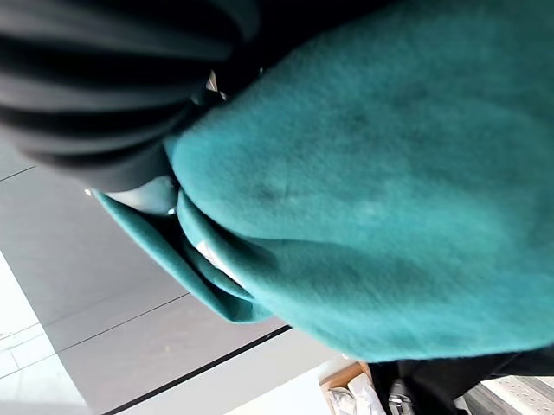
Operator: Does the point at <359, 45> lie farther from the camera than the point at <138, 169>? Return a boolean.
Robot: False
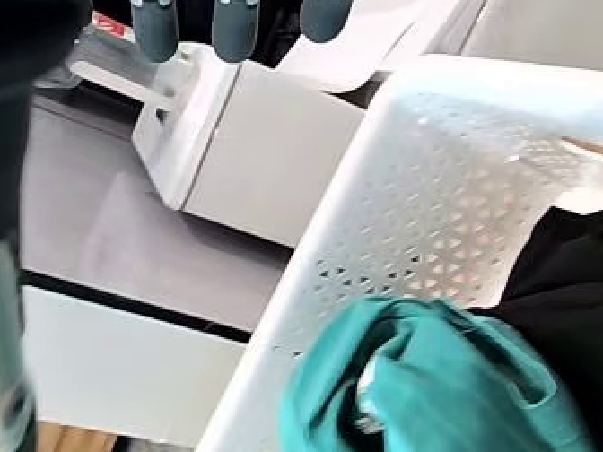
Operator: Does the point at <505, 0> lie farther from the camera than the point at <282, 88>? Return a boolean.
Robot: False
